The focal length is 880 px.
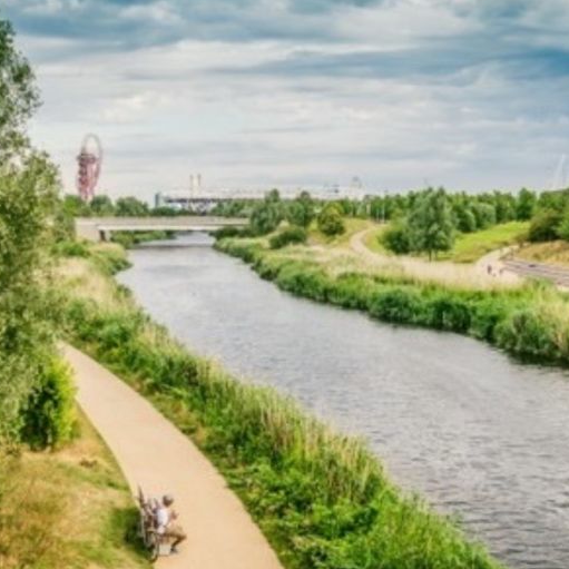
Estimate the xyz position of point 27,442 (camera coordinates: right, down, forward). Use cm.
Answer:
(-615, 378, 2144)

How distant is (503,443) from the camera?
1043 inches

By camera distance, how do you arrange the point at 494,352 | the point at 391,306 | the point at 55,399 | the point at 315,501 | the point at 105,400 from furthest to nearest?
the point at 391,306
the point at 494,352
the point at 105,400
the point at 55,399
the point at 315,501

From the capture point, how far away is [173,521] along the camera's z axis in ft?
52.9

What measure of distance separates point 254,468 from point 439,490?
5282mm

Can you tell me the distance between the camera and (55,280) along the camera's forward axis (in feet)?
62.7

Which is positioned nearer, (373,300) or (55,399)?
(55,399)

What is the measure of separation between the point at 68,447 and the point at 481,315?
2912 centimetres

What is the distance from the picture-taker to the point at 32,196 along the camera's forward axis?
1794 cm

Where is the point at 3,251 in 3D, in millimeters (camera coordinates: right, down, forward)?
(-5578, -666, 17800)

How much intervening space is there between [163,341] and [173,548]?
1864 cm

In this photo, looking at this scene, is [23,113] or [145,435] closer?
[23,113]

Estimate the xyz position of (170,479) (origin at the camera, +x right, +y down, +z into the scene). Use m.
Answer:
(-2.54, 4.36, 19.94)

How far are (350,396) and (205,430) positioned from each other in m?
9.91

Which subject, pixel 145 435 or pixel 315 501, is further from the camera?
pixel 145 435

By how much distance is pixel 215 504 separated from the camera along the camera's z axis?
1835 cm

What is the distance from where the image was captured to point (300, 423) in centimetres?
2165

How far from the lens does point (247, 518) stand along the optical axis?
17570 mm

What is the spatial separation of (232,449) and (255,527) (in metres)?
5.05

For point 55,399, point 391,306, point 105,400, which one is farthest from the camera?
point 391,306

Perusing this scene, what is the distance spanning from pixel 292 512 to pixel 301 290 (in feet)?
164

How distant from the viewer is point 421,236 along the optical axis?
77212 millimetres

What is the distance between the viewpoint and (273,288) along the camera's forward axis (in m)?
71.9
